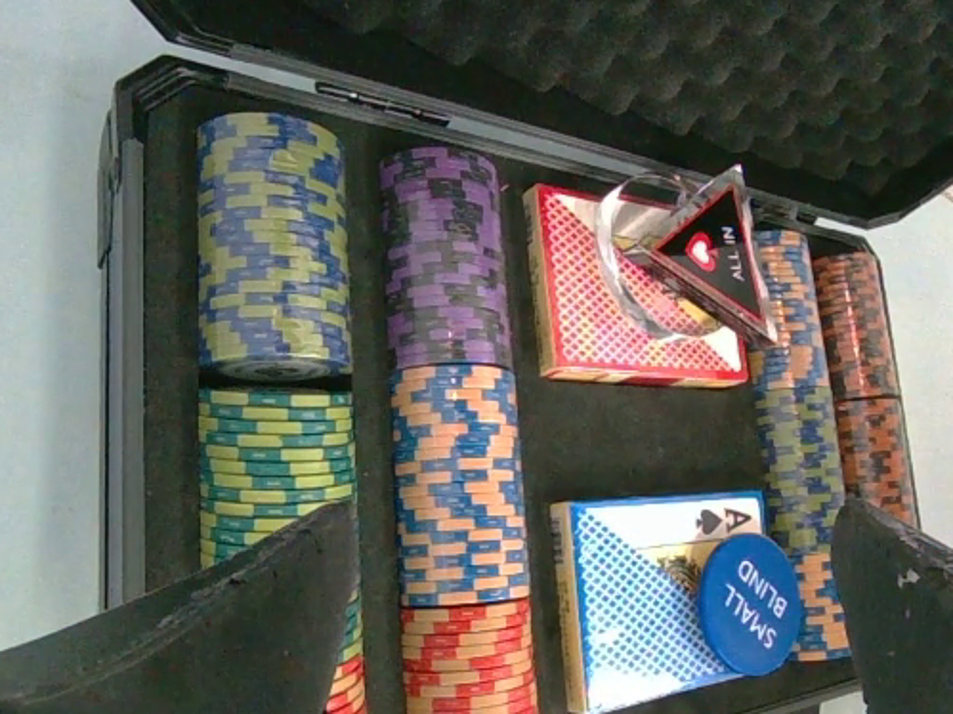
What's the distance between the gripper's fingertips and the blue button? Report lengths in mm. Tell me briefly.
Around 151 millimetres to the blue button.

